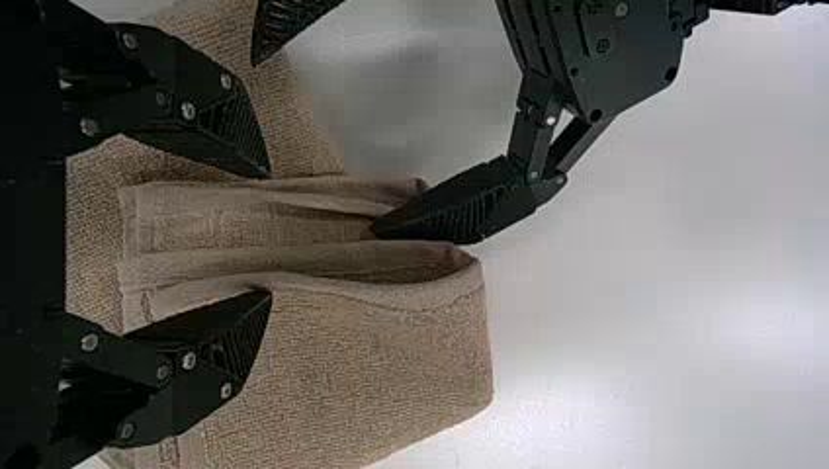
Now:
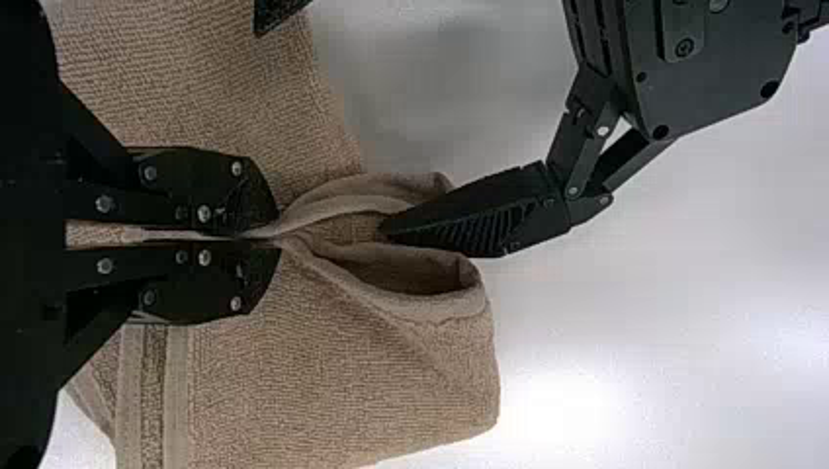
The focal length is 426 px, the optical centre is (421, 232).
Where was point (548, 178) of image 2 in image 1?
[511, 168]
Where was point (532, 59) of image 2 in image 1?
[479, 77]
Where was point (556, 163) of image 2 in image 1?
[516, 154]
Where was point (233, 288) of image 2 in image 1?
moved
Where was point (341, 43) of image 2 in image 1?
[312, 73]
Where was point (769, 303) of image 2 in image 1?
[707, 274]
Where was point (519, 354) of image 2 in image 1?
[499, 343]
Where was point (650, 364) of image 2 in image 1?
[615, 340]
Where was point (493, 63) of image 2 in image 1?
[446, 82]
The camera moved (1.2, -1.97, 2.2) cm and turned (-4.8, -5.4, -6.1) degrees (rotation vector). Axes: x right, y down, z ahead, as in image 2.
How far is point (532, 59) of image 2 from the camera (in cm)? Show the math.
In image 1: (479, 77)
Lens distortion: small
Corrected for the turn = (479, 77) rotated by (4.8, 5.4, 6.1) degrees = (542, 41)
Disparity in y = 41 - 59 = -18 px
Pixels from centre = 41 - 232 = -191 px
Depth = (focal length × move down - pixels from centre × move ahead) / disparity = (426 × (-1.97) - (-191) × 2.2) / (-18) = (-839.22 - (-420.2)) / (-18) = -419.02 / (-18) = 23.3 cm
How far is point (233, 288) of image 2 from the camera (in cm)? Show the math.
In image 1: it moved, so can't triangulate
Depth ≈ 16.5 cm
